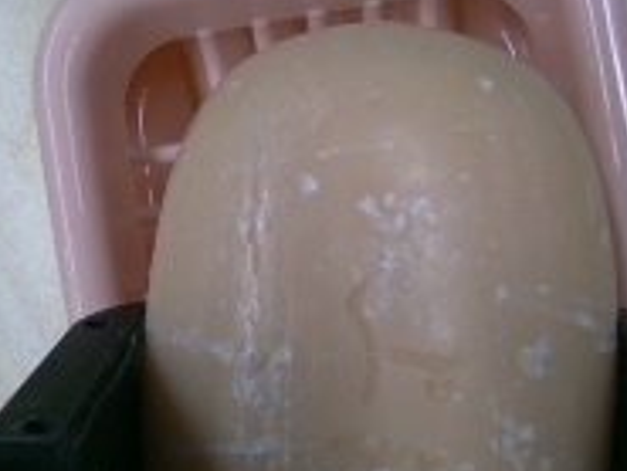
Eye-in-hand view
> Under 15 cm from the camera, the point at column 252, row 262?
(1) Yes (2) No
1
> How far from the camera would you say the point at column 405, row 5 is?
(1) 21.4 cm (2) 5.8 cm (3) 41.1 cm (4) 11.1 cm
4
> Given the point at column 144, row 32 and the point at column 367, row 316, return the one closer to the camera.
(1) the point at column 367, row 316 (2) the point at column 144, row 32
1
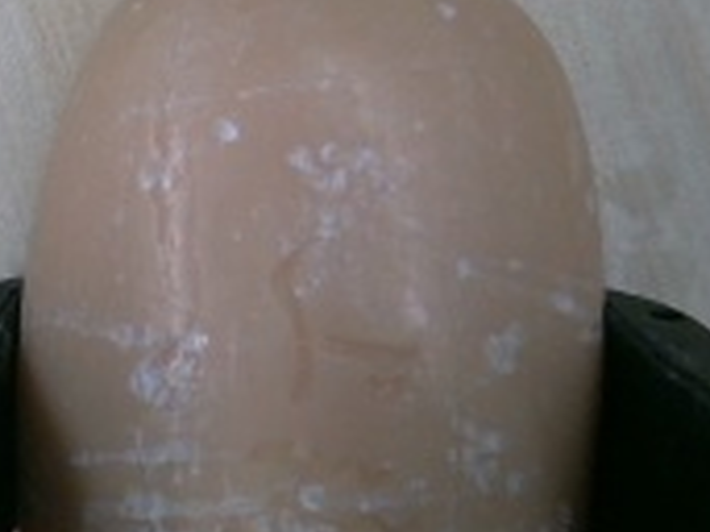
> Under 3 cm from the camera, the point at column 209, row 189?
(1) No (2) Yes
1
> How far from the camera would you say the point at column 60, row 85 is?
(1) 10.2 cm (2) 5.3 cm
1
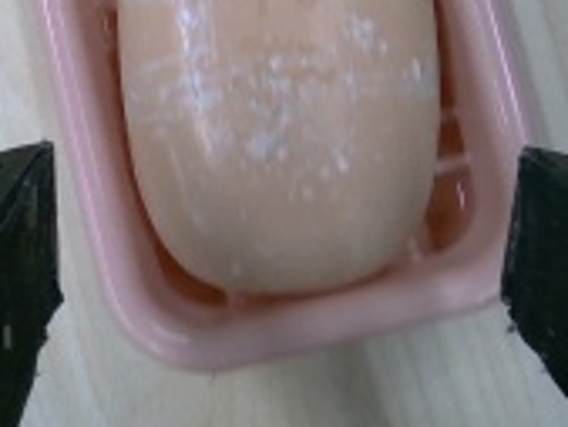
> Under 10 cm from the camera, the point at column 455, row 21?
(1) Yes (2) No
2
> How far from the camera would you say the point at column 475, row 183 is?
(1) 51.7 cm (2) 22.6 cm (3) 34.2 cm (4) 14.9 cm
4
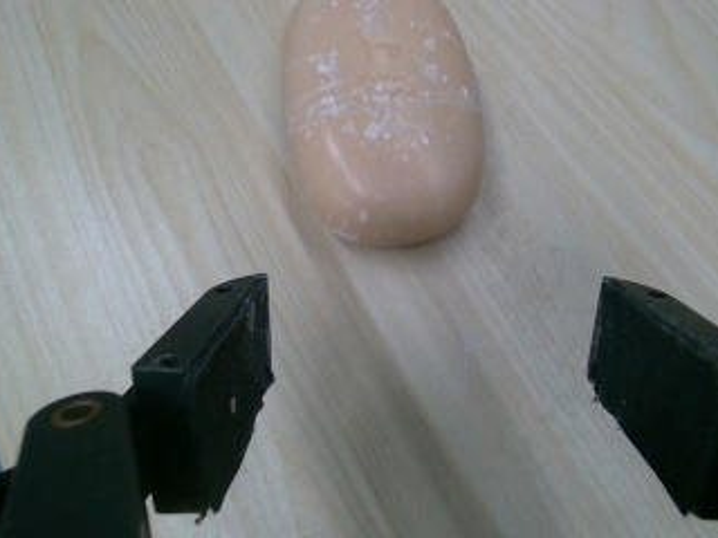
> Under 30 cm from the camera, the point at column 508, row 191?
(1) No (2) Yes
2
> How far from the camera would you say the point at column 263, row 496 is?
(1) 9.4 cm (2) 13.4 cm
2
